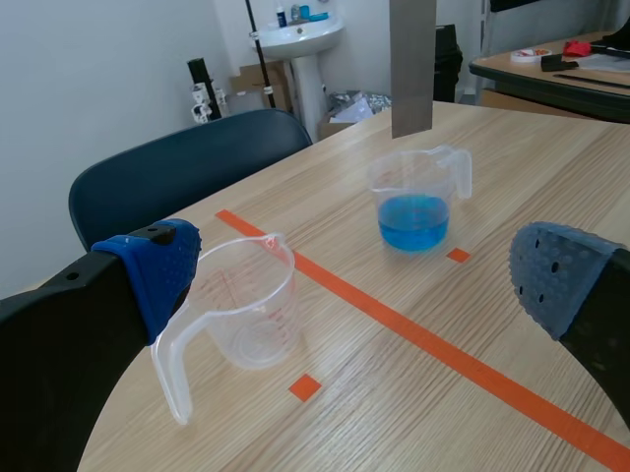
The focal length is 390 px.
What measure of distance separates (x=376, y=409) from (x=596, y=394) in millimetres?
154

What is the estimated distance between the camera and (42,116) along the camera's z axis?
1554 mm

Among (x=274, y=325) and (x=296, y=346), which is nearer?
(x=274, y=325)

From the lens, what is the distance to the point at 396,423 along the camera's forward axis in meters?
0.276

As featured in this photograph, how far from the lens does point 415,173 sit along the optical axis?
17.59 inches

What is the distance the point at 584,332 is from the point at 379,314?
0.286m

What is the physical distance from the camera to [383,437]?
0.886 ft

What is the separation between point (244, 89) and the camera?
8.274 feet

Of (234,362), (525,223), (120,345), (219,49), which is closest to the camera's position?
(120,345)

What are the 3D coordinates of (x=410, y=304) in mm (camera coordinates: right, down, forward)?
(88, 58, 368)

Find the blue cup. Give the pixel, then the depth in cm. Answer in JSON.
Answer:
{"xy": [416, 198], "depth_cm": 37.9}

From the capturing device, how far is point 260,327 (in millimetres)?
292

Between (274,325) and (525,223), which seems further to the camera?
(525,223)

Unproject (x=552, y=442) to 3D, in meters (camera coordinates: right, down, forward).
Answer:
(0.152, 0.130, 0.249)

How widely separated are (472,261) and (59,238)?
179.2 centimetres

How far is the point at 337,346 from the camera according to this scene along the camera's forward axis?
341 mm

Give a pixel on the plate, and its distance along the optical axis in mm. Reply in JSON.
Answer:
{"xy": [412, 65], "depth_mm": 315}

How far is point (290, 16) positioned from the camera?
2.490 meters

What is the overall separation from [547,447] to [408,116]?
27.8cm
